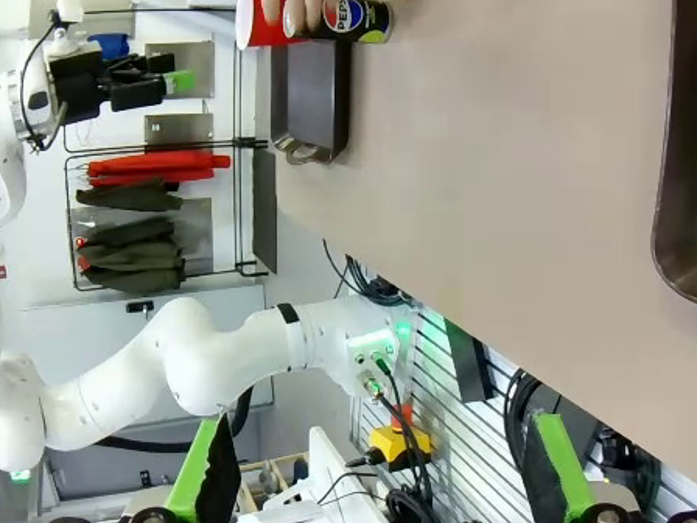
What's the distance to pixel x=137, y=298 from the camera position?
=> It's about 3.982 m away.
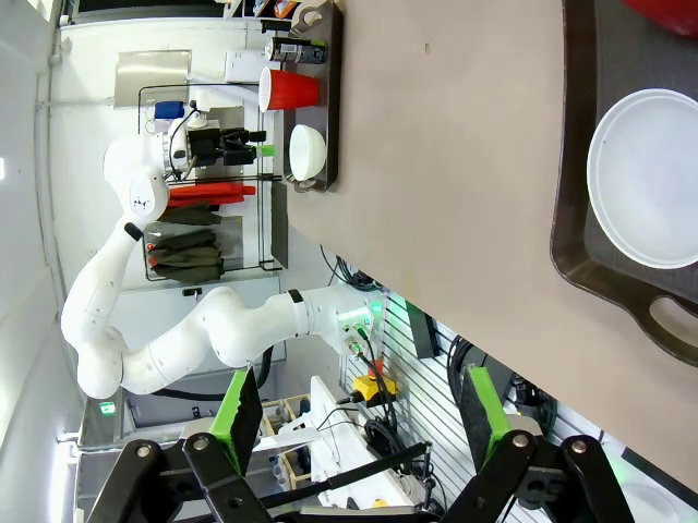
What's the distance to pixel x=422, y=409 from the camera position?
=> It's about 0.819 m away.
